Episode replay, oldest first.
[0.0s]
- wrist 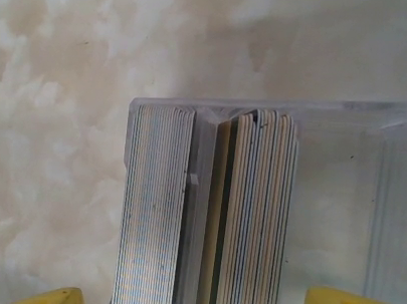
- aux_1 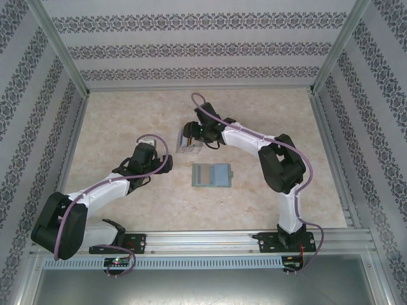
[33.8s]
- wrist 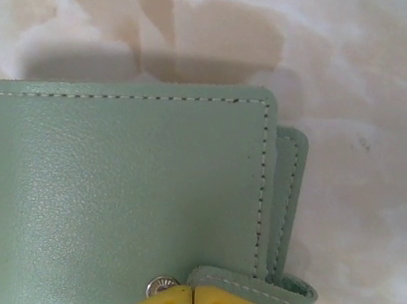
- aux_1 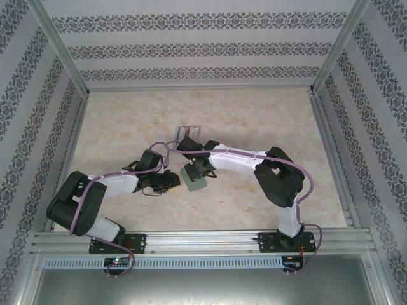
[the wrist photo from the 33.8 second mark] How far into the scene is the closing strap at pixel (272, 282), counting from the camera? It's about 4.2 inches away.
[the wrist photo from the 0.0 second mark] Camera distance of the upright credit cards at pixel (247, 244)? 4.5 inches, roughly.
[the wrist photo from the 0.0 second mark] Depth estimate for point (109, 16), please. The camera is 8.4 inches from point (109, 16).
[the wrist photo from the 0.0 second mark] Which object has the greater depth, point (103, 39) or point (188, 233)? Point (103, 39) is further away.
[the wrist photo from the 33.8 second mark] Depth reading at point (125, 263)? 3.8 inches, roughly.
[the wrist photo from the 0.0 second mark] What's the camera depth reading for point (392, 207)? 5.7 inches.
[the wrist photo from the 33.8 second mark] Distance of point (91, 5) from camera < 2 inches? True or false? false
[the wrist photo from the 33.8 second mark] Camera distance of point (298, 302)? 3.9 inches from the camera.
